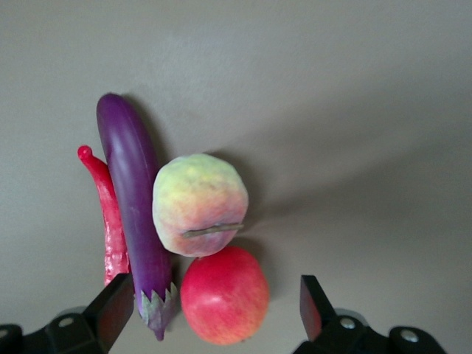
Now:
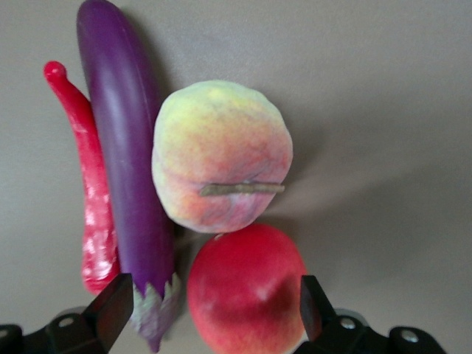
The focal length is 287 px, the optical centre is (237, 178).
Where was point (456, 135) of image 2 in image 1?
[372, 179]
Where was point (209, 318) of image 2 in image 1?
[194, 315]
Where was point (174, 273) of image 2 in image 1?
[171, 283]
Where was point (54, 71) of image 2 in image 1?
[84, 152]
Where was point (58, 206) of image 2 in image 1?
[84, 233]
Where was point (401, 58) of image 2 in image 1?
[329, 126]
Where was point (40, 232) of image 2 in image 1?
[70, 252]
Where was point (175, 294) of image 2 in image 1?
[173, 297]
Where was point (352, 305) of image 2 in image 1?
hidden
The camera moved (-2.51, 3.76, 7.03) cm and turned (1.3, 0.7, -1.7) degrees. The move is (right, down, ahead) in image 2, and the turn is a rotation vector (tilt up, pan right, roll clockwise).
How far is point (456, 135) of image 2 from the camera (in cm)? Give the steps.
Same point in image 1: (372, 179)
Lens distortion: small
With the camera's turn undone = (372, 179) rotated by (-1.3, -0.7, 1.7) degrees = (368, 189)
Disparity in x = 368 − 456 = -88 px
Pixels from centre = 368 − 237 = 131 px
Depth = (focal length × move right − pixels from centre × move ahead) / disparity = (287 × (-2.51) − 131 × 7.03) / (-88) = (-720.37 − 920.93) / (-88) = -1641.3 / (-88) = 18.7 cm
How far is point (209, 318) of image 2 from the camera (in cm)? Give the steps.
Same point in image 1: (194, 315)
Lens distortion: small
With the camera's turn undone = (194, 315) rotated by (-1.3, -0.7, 1.7) degrees = (186, 322)
Disparity in x = 186 − 209 = -23 px
Pixels from centre = 186 − 237 = -51 px
Depth = (focal length × move right − pixels from centre × move ahead) / disparity = (287 × (-2.51) − (-51) × 7.03) / (-23) = (-720.37 − (-358.53)) / (-23) = -361.84 / (-23) = 15.7 cm
